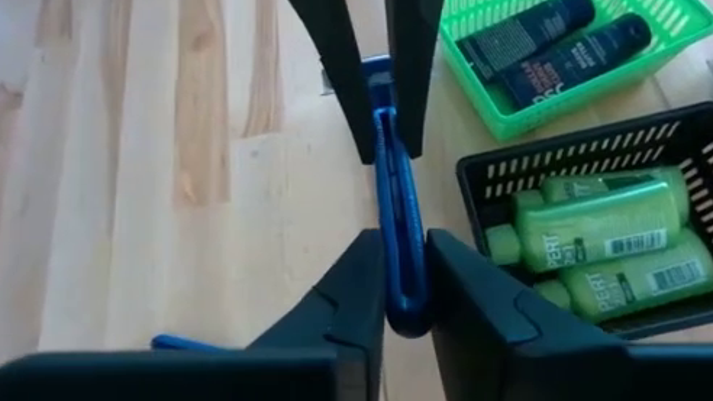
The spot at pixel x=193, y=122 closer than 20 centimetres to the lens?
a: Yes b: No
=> b
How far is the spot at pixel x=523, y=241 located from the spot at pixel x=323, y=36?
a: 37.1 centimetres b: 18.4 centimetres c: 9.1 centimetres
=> b
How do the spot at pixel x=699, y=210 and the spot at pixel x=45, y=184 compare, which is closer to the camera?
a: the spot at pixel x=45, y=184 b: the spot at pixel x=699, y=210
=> b
